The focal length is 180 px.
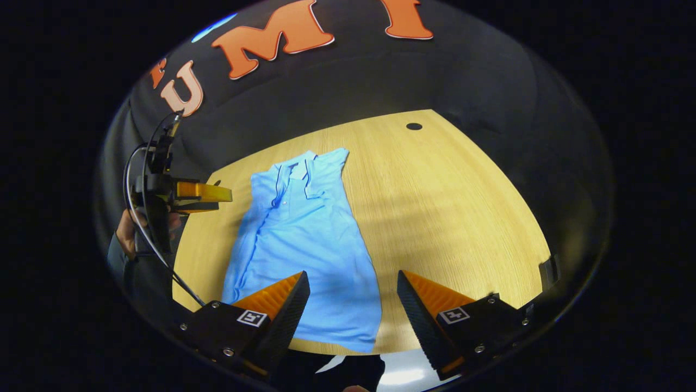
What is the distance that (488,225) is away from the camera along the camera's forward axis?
0.23 m

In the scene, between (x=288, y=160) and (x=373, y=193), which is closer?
(x=373, y=193)

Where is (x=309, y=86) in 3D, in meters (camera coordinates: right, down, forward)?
(-0.127, -0.414, 0.431)

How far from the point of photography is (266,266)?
29.1cm

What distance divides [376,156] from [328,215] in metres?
0.21

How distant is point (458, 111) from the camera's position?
492 mm

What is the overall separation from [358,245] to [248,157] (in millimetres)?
672

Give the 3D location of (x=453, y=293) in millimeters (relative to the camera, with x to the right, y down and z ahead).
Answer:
(71, 71, 86)

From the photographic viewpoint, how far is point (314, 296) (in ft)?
0.78

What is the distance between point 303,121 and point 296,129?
0.05 metres

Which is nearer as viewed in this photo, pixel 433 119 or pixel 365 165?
pixel 365 165

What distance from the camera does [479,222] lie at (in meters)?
0.24

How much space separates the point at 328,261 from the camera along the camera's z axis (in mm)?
275

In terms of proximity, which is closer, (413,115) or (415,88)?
(415,88)

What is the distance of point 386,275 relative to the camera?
0.24m

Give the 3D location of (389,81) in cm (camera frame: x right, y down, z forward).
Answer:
(13.2, -44.1, 42.8)

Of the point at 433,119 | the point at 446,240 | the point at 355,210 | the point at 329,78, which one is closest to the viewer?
the point at 446,240

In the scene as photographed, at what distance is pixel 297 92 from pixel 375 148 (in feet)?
1.11

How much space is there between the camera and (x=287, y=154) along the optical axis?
54.9 cm

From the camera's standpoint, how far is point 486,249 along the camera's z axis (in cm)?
20.6

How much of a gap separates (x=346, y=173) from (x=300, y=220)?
0.539 feet

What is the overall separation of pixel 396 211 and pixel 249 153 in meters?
0.68

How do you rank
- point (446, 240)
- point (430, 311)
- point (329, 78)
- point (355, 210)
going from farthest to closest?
point (329, 78), point (355, 210), point (446, 240), point (430, 311)
